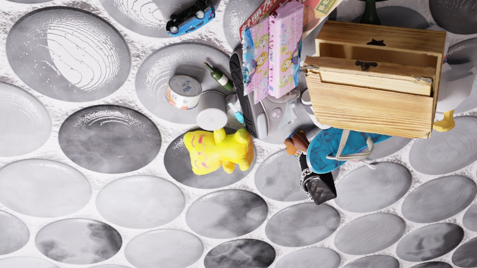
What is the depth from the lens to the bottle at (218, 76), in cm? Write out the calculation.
Edges: (204, 62), (232, 89)
Physical size across the view ~ 9.8 cm
Size in the image = sqrt((232 - 204)**2 + (89 - 62)**2) = 39 px
Focal length ~ 470 px
Depth = focal length * physical size / size in the image = 470 * 9.8 / 39 = 118.1 cm
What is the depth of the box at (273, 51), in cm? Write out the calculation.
Edges: (285, 4), (279, 98)
Physical size across the view ~ 20.4 cm
Size in the image = sqrt((285 - 279)**2 + (98 - 4)**2) = 94 px
Depth = focal length * physical size / size in the image = 470 * 20.4 / 94 = 102.0 cm
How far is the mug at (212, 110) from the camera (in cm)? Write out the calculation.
Edges: (212, 89), (212, 131)
Physical size across the view ~ 10.6 cm
Size in the image = 131 - 89 = 42 px
Depth = focal length * physical size / size in the image = 470 * 10.6 / 42 = 118.6 cm
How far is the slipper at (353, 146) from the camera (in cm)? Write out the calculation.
Edges: (316, 173), (384, 134)
Physical size across the view ~ 21.5 cm
Size in the image = sqrt((384 - 316)**2 + (173 - 134)**2) = 78 px
Depth = focal length * physical size / size in the image = 470 * 21.5 / 78 = 129.6 cm
